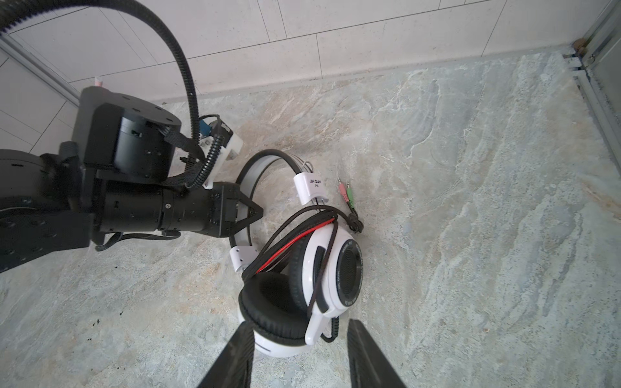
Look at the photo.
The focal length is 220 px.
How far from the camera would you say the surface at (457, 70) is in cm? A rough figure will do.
40 cm
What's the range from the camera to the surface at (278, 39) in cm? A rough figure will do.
45 cm
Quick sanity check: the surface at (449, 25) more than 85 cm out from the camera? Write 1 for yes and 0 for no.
0
